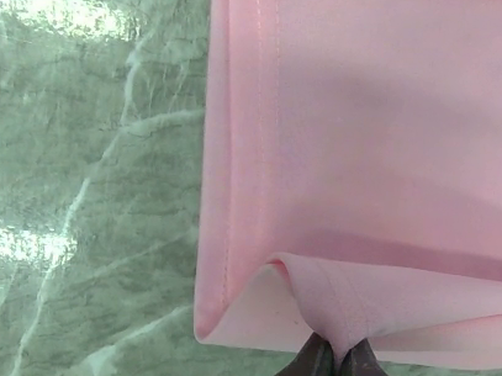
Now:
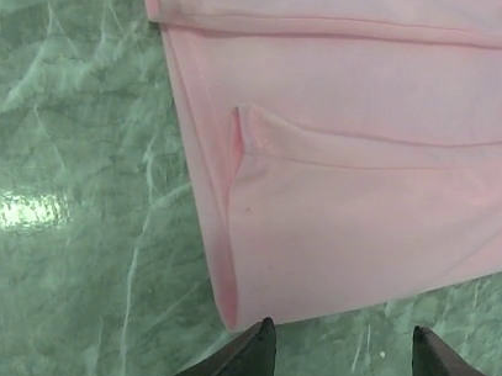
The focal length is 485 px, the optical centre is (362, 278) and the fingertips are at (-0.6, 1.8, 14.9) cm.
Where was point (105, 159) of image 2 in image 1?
[71, 45]
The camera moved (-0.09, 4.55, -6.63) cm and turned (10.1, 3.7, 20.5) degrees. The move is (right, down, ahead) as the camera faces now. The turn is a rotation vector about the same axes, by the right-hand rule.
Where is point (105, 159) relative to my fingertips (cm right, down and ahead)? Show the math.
In image 1: (71, 45)
Lens distortion: small
With the camera's turn undone = (71, 45) rotated by (-10.1, -3.7, -20.5) degrees = (-7, 252)
Parallax in x = -7 - 105 = -112 px
Pixels from centre = -7 - 362 = -369 px
Depth = (focal length · move right - pixels from centre · move ahead) / parallax = (485 · (-0.09) - (-369) · (-6.63)) / (-112) = (-43.65 - 2446.47) / (-112) = -2490.12 / (-112) = 22.2 cm
Right of the camera = (x - centre x) · depth / focal length = (105 - 362) · 22.2 / 485 = -11.8 cm
Down from the camera = (y - centre y) · depth / focal length = (159 - 278) · 22.2 / 485 = -5.4 cm
Offset = (right, down, depth) - fingertips = (-11.8, -5.4, 22.2) - (-0.6, 1.8, 14.9) = (-11.2, -7.2, 7.3) cm
Between the fingers? no
